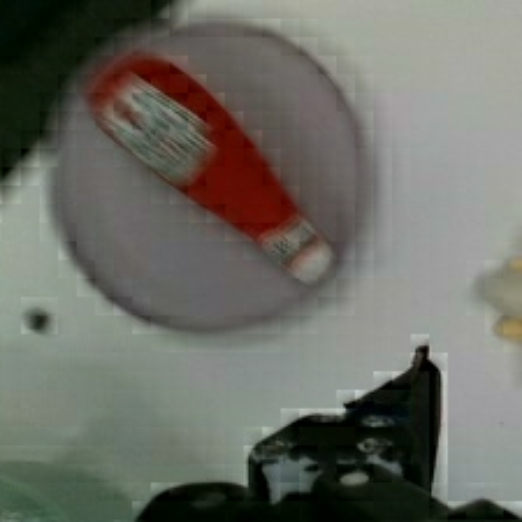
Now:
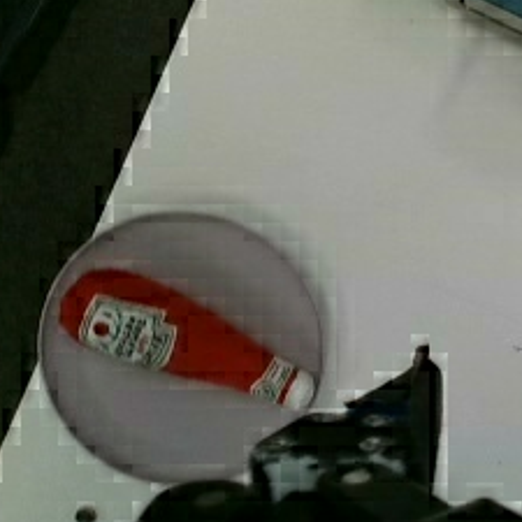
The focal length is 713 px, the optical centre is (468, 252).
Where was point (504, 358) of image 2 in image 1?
hidden
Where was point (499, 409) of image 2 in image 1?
hidden
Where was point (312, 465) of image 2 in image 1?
on the gripper
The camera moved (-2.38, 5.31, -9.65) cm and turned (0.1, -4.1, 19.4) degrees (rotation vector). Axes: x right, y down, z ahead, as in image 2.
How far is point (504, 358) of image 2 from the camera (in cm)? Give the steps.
Match in image 1: hidden, so can't triangulate
Depth ≈ 59.4 cm
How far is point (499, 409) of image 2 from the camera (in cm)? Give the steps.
Match in image 1: hidden, so can't triangulate
Depth ≈ 59.4 cm
